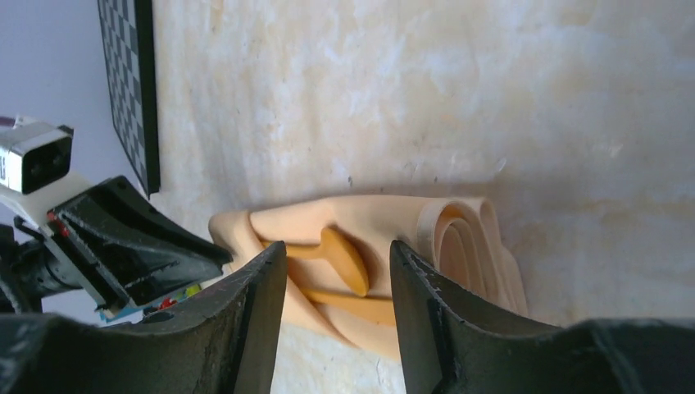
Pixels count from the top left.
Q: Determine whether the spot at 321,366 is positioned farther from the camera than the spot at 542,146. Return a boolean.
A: true
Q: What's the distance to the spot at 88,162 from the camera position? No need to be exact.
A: Seen from the camera, the spot at 88,162 lies at a depth of 76cm.
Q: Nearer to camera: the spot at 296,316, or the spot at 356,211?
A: Between the spot at 296,316 and the spot at 356,211, the lens is nearest to the spot at 356,211.
